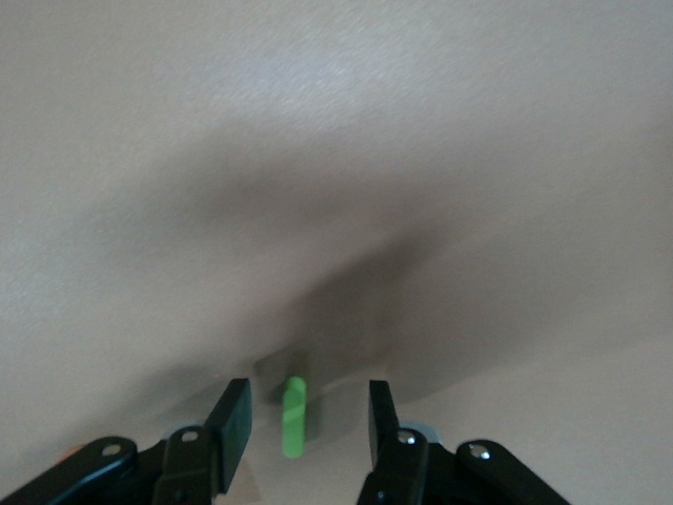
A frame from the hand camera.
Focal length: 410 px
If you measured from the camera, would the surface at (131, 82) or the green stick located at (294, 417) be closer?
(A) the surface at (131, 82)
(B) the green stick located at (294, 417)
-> A
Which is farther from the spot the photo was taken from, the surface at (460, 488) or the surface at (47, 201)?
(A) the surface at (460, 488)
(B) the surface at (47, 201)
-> B
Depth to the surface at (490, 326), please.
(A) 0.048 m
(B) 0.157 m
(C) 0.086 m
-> B
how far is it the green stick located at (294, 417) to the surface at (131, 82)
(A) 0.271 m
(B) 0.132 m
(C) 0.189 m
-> B
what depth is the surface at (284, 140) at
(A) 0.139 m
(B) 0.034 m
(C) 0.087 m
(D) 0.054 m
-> A
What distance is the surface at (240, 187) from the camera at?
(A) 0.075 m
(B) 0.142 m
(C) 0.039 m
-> B
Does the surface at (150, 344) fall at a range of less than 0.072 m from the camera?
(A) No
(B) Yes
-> A
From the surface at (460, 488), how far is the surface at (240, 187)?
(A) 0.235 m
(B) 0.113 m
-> B
